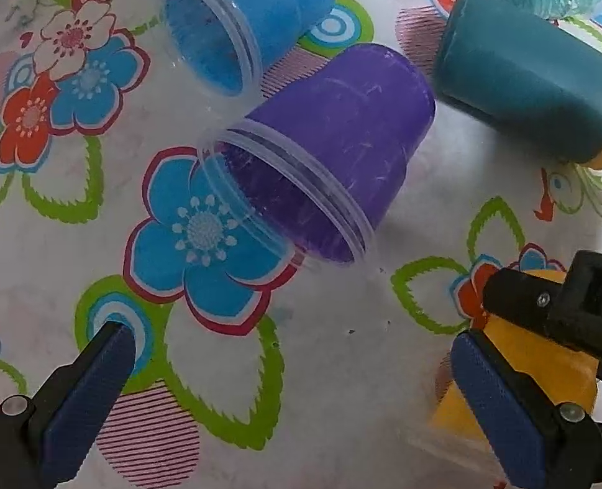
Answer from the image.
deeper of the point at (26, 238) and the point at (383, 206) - The point at (26, 238).
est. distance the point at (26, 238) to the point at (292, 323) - 157 millimetres.
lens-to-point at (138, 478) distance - 153 millimetres.
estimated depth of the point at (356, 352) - 166 millimetres.
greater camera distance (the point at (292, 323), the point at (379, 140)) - The point at (292, 323).
